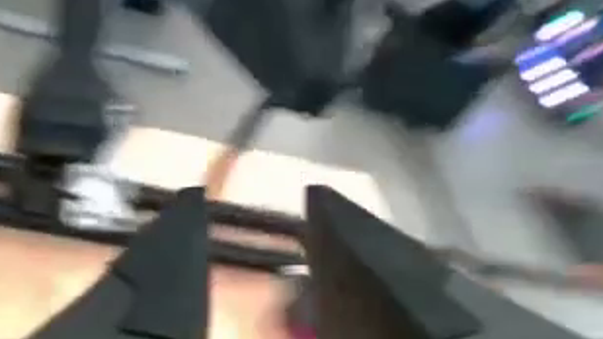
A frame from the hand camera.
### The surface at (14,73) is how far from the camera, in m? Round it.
1.90 metres.

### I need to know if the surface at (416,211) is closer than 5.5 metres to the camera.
Yes.

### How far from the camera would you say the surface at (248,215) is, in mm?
684 millimetres.

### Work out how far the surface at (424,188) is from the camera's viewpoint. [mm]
2474 millimetres.

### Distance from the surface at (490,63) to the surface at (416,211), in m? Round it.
0.71 metres.

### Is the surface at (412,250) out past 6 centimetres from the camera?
Yes.

